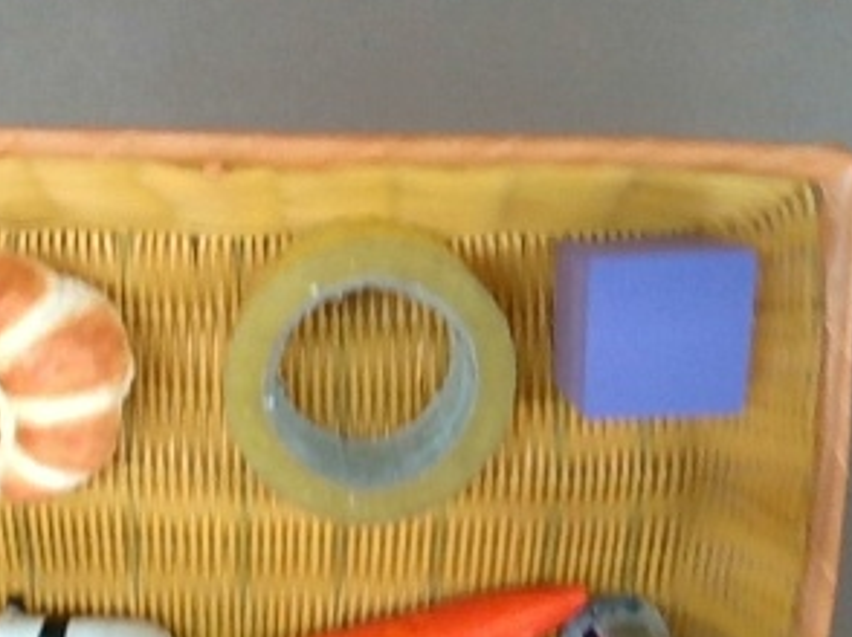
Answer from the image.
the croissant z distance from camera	42.1 cm
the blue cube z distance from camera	40.5 cm
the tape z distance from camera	44.0 cm
